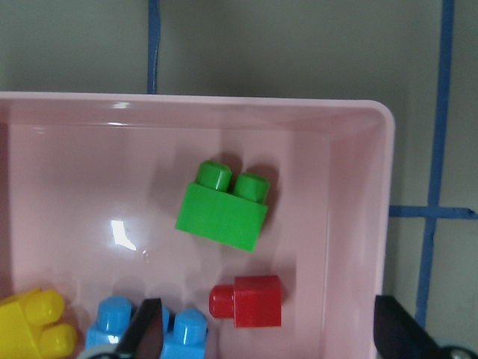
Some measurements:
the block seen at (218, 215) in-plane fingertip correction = left 0.030 meters; up 0.017 meters
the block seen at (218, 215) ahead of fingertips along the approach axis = 0.117 meters
